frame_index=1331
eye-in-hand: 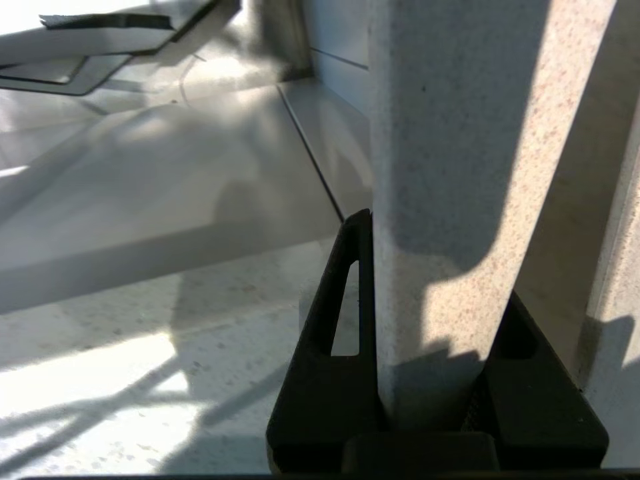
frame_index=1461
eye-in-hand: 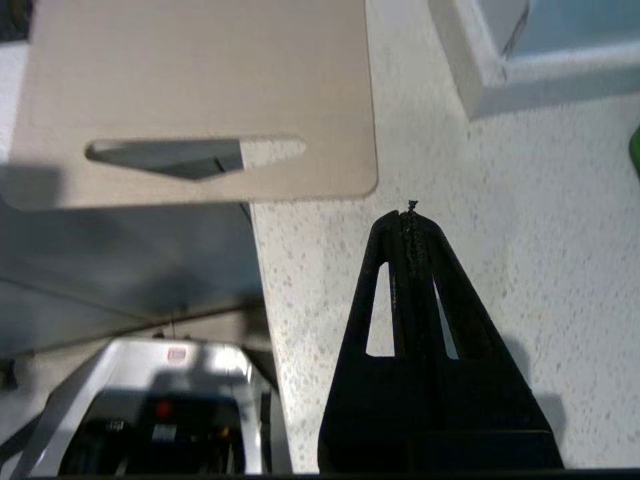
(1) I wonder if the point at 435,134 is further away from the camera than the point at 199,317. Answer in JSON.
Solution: {"estimate": false}
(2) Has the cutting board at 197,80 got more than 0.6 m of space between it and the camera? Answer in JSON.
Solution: {"estimate": false}
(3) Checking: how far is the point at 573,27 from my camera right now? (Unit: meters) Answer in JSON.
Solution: {"estimate_m": 0.250}
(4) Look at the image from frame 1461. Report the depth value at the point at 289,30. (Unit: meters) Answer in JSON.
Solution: {"estimate_m": 0.335}
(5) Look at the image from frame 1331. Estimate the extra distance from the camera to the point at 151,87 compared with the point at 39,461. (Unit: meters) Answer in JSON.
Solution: {"estimate_m": 0.618}
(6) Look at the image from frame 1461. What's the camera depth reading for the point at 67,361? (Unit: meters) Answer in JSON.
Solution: {"estimate_m": 1.108}
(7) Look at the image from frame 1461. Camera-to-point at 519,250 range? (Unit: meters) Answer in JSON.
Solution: {"estimate_m": 0.278}
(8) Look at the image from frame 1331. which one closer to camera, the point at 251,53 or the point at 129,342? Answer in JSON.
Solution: {"estimate": "point at 129,342"}
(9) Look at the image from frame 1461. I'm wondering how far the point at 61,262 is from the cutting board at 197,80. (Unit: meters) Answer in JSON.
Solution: {"estimate_m": 0.346}
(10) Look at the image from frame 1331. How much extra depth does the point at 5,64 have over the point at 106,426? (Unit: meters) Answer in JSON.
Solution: {"estimate_m": 0.487}
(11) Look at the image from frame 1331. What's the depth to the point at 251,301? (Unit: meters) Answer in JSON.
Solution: {"estimate_m": 0.148}
